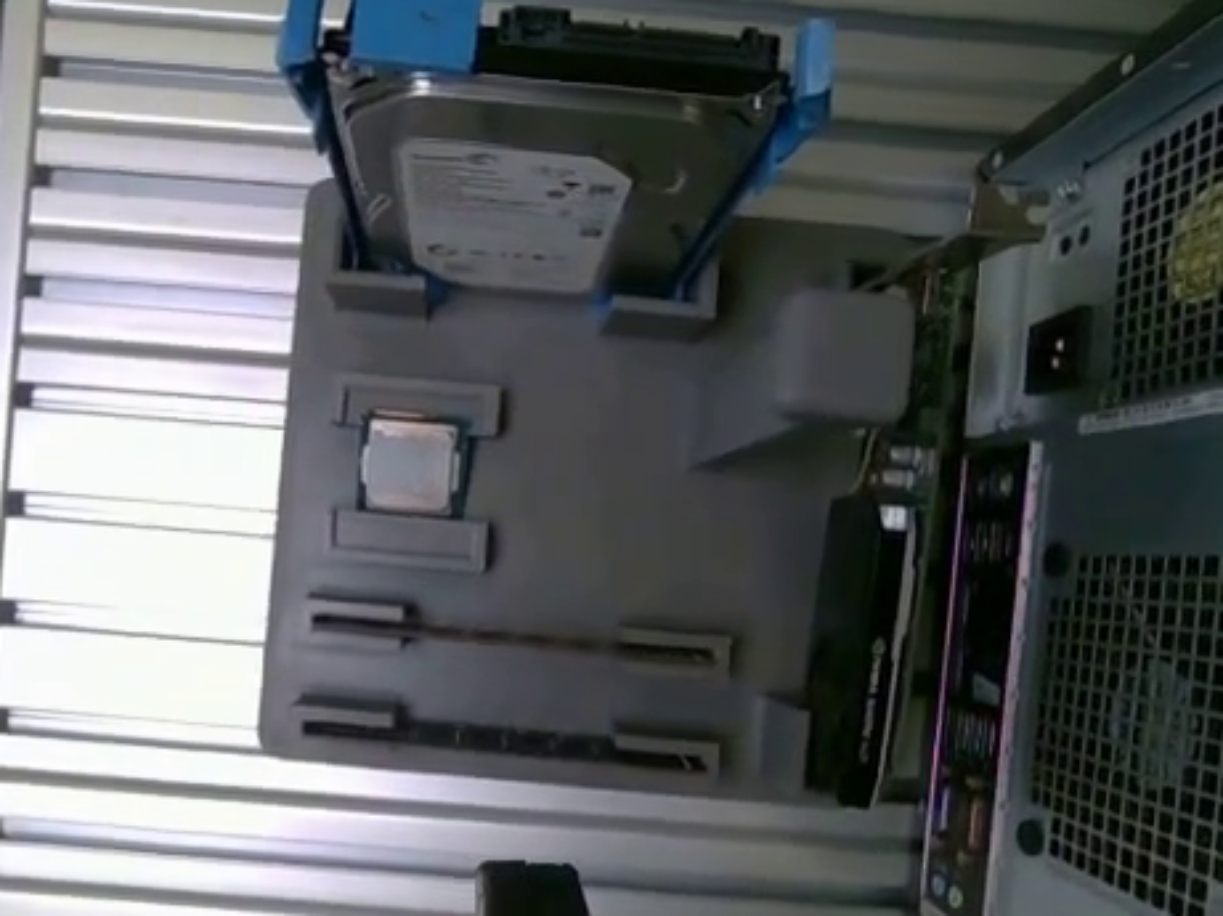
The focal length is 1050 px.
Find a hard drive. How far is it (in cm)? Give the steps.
Location: (523, 176)
Opposite edges: (311, 117), (775, 169)
Size in pixels = √((775 - 311)² + (169 - 117)²) = 467 px
True size ≈ 11.1 cm
Depth = focal length × true size / size in pixels = 1050 × 11.1 / 467 = 25.0 cm
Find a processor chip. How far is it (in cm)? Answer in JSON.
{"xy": [412, 463], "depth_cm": 36.3}
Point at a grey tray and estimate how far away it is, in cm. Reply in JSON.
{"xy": [640, 545], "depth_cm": 37.1}
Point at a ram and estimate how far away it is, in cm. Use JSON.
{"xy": [508, 736], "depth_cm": 37.1}
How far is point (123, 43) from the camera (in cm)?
37.7
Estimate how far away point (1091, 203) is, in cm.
32.9
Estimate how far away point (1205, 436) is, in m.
0.248
